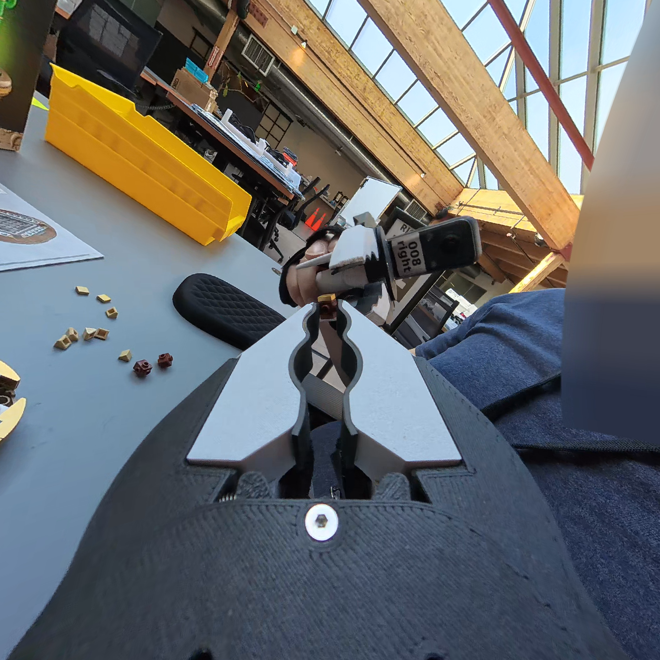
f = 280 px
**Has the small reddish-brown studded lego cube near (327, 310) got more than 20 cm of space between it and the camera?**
No

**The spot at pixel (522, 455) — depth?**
19.0 cm

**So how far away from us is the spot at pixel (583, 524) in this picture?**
14.9 cm

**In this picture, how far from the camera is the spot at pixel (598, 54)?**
401.8 cm

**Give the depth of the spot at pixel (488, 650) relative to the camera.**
3.7 cm

